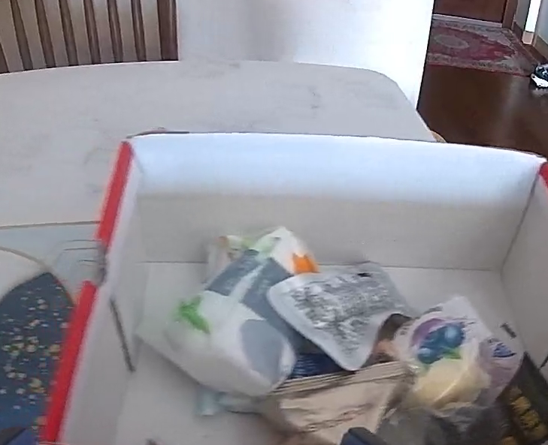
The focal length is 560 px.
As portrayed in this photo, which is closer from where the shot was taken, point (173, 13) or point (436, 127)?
point (173, 13)

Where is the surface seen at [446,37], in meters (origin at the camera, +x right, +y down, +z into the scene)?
(0.894, -0.960, 2.673)

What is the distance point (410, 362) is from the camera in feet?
1.006

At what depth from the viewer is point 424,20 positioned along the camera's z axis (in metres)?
1.282

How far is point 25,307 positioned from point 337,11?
1.112m

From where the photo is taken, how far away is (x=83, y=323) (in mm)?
232

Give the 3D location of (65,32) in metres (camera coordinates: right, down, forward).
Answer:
(-0.457, -0.450, 1.173)

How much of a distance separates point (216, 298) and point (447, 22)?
2.930 meters

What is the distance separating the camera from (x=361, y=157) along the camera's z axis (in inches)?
13.82

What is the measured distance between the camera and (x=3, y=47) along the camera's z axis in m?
1.122

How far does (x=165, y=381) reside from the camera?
0.325 metres

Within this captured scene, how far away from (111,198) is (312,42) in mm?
1118

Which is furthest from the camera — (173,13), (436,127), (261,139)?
(436,127)

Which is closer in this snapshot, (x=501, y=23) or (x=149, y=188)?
(x=149, y=188)

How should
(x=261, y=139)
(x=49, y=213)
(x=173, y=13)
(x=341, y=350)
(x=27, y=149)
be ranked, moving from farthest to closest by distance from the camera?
1. (x=173, y=13)
2. (x=27, y=149)
3. (x=49, y=213)
4. (x=261, y=139)
5. (x=341, y=350)

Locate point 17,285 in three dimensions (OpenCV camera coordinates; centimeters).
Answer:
(-18.9, 4.4, 38.3)

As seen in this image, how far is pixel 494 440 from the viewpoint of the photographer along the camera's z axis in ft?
0.884

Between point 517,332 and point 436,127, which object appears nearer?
point 517,332

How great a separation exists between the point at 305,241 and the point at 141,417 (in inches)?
6.49

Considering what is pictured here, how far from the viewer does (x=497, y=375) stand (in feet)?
0.966

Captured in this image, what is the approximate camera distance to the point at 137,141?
33.6 centimetres

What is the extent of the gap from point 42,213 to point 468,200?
1.103 feet

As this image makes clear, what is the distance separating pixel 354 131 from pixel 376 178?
20.4 cm
